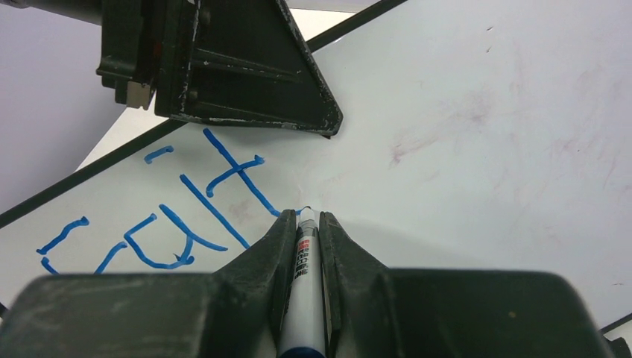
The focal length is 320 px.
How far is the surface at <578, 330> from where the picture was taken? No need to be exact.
1in
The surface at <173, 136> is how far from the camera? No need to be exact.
6in
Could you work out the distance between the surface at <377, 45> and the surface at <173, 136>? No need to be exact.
4in
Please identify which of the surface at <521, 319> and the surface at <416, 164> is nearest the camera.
the surface at <521, 319>
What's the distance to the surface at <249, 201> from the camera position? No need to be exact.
7in
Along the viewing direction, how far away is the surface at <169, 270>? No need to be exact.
7in
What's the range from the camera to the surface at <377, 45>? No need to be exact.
6in
